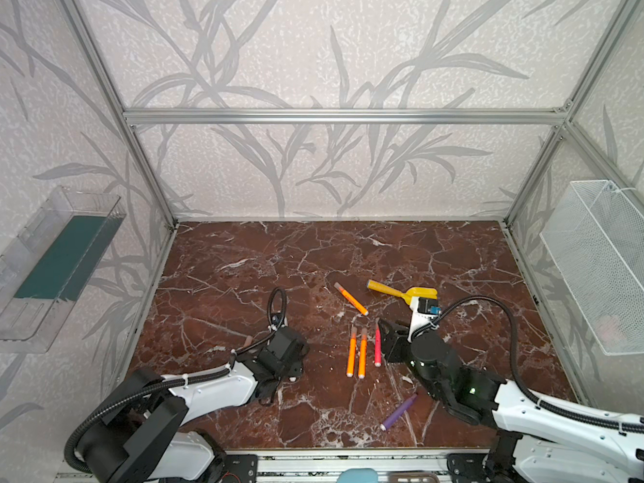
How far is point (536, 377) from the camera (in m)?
0.894
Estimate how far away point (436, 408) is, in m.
0.842
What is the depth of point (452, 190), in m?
1.203
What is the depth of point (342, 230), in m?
1.215
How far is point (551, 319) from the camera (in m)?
1.048
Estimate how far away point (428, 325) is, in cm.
67.4
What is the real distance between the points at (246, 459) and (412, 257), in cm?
72.3
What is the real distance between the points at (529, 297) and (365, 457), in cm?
66.0
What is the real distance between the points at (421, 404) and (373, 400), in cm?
11.4
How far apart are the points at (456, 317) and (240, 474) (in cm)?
66.6
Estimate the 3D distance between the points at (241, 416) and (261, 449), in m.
0.087
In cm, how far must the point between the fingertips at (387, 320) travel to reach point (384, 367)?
17.2
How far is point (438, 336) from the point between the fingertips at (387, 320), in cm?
20.3
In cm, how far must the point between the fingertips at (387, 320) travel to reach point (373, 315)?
20.3
